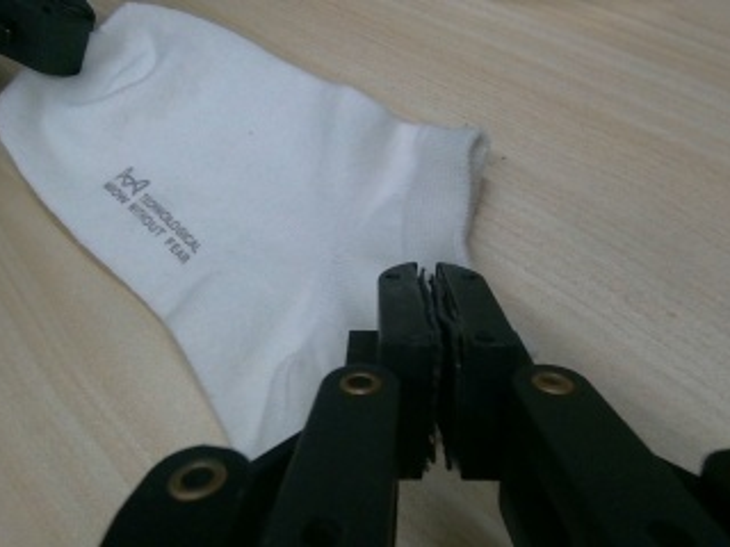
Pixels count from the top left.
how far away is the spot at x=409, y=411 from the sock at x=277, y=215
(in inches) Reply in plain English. The real-world distance between the sock at x=277, y=215 and the spot at x=409, y=411 is approximately 2.9 inches.
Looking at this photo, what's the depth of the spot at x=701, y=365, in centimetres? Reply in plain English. The distance from the camera to the spot at x=701, y=365 is 9.9 centimetres.
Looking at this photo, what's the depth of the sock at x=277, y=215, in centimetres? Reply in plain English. The camera sees the sock at x=277, y=215 at a depth of 13.4 centimetres.
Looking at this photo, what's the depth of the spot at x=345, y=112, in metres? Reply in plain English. The distance from the camera to the spot at x=345, y=112 is 0.139 metres.
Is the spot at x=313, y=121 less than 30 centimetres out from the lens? Yes.
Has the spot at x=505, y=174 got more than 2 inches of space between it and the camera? Yes.
